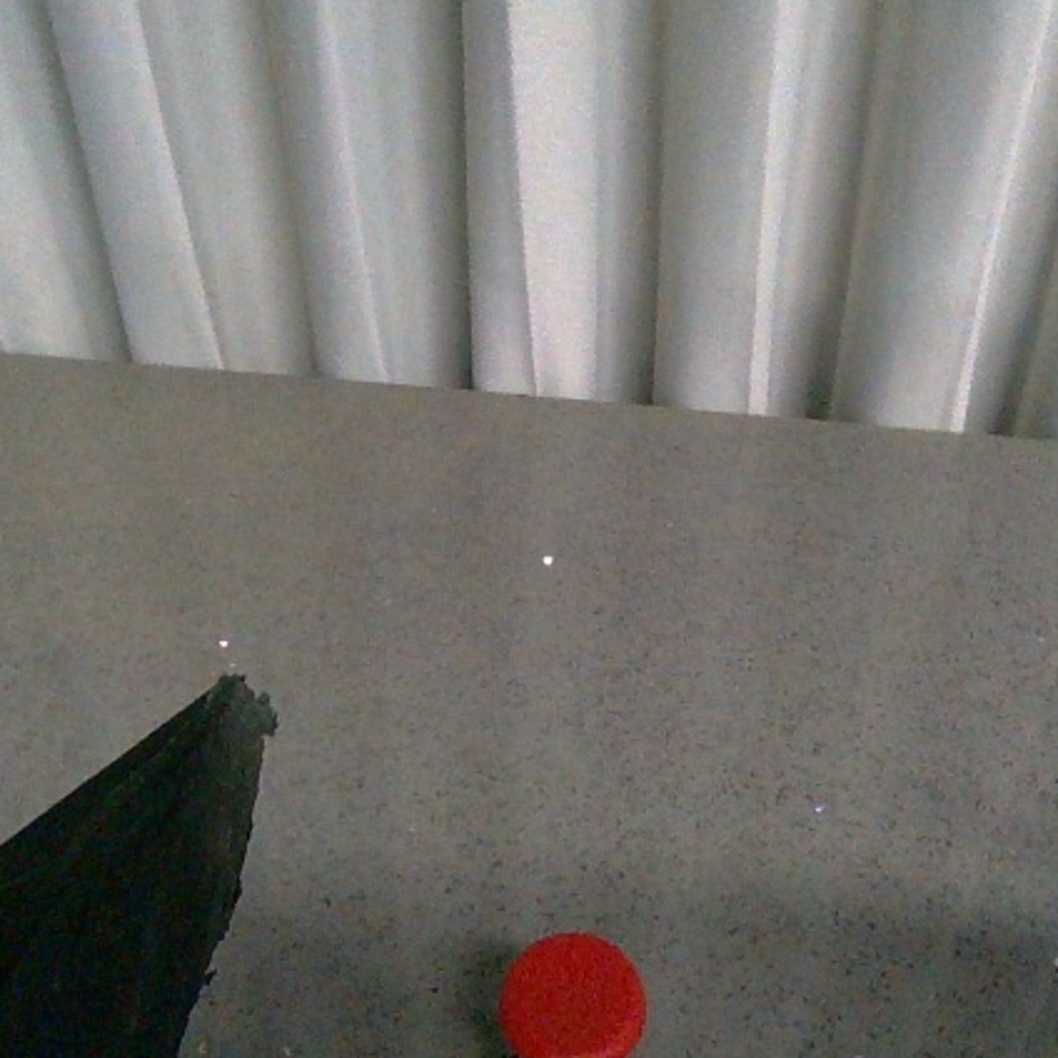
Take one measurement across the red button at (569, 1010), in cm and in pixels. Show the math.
True size ≈ 3.9 cm
Opposite edges: (497, 1010), (647, 1010)
Size in the image = 647 - 497 = 150 px
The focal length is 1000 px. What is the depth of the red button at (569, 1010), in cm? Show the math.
Distance = focal length · true size / size in the image = 1000 · 3.9 / 150 = 26.0 cm
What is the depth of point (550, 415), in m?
0.71
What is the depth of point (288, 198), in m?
0.67
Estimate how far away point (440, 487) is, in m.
0.62
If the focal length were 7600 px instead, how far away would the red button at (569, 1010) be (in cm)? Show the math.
Distance = focal length · true size / size in the image = 7600 · 3.9 / 150 = 197.6 cm
